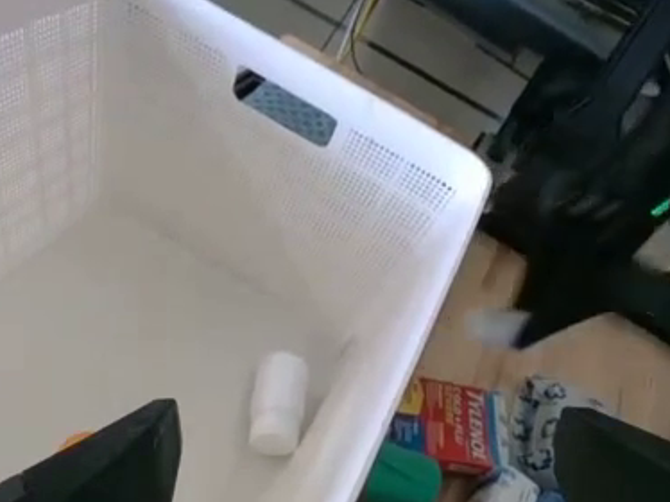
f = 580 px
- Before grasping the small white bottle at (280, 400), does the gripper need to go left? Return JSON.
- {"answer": true}
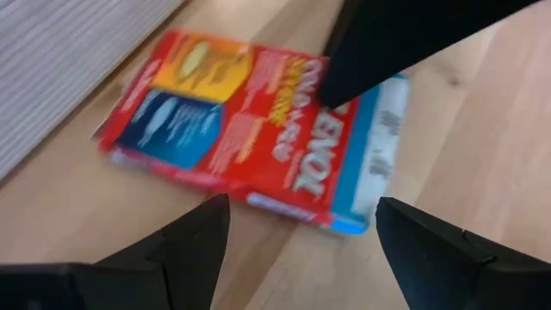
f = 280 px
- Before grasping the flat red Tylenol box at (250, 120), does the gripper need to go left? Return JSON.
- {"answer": true}
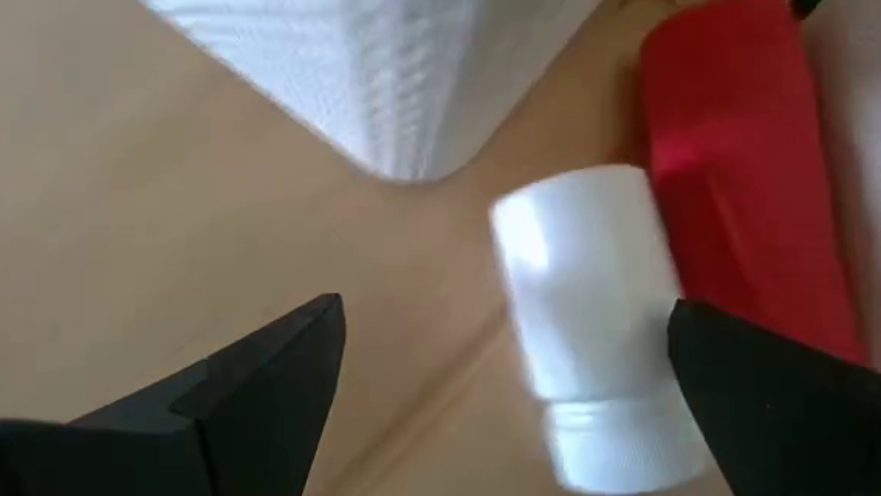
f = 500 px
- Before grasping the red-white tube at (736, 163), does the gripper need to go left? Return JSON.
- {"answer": false}
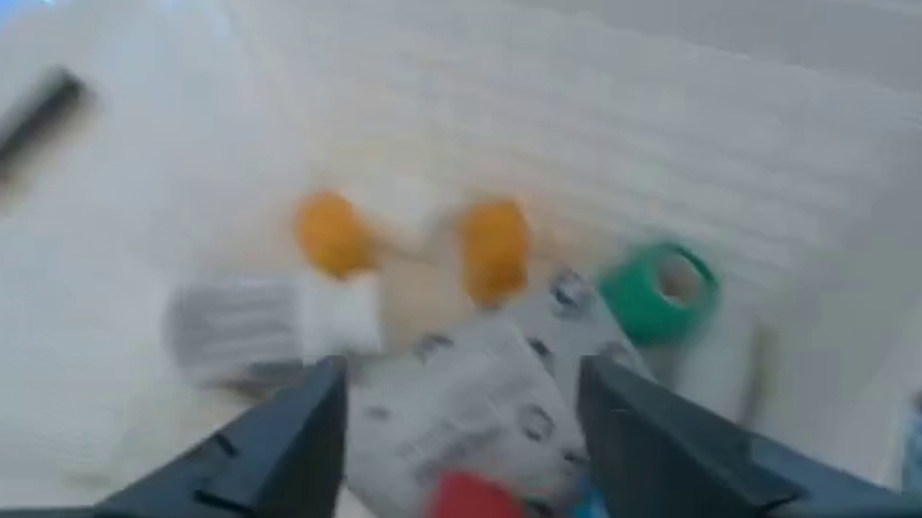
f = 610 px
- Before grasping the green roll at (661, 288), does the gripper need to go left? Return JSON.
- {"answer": false}
